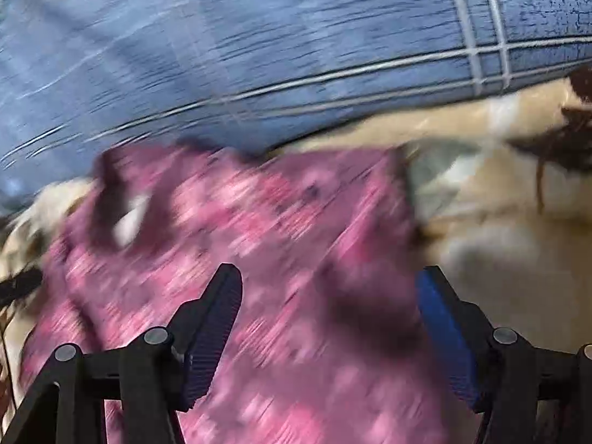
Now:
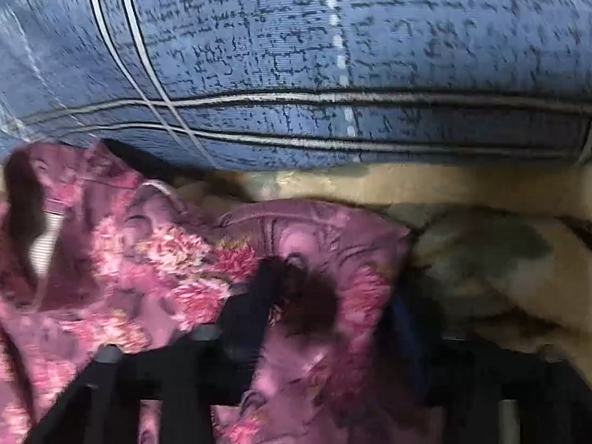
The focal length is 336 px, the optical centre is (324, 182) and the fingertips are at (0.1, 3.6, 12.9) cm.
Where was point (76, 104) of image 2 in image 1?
[157, 111]
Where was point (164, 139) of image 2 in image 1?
[228, 124]
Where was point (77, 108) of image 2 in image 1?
[158, 114]
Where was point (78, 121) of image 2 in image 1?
[157, 124]
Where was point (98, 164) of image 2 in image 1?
[176, 150]
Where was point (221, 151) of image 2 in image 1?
[268, 125]
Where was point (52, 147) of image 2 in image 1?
[137, 146]
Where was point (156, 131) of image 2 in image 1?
[222, 121]
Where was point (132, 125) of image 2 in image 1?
[202, 120]
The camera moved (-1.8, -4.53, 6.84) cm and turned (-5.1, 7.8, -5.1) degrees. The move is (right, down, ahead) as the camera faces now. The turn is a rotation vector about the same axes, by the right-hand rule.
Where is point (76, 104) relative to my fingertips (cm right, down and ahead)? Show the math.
Match in image 1: (157, 111)
Lens distortion: too large to triangulate
Estimated depth ≈ 13.7 cm
Right of the camera ≈ -13.0 cm
Down from the camera ≈ -4.1 cm
From the fingertips = (right, down, depth) − fingertips = (-13.0, -4.1, 13.7) − (0.1, 3.6, 12.9) = (-13.1, -7.7, 0.8) cm
Between the fingers? no
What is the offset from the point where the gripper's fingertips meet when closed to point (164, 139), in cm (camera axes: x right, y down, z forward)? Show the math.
Match in image 1: (228, 124)
Lens distortion: large, but it mostly cancels out here
Corrected for the turn = (228, 124) rotated by (5.1, -7.8, 5.1) degrees = (181, 78)
Disparity in y = 78 − 139 = -61 px
Pixels from centre = 78 − 182 = -104 px
Depth = (focal length × move down − pixels from centre × move ahead) ÷ disparity = (336 × (-4.53) − (-104) × 6.84) ÷ (-61) = (-1522.08 − (-711.36)) ÷ (-61) = -810.72 ÷ (-61) = 13.3 cm
Right of the camera ≈ -7.0 cm
Down from the camera ≈ -1.9 cm
From the fingertips = (right, down, depth) − fingertips = (-7.0, -1.9, 13.3) − (0.1, 3.6, 12.9) = (-7.1, -5.5, 0.4) cm
Between the fingers? no
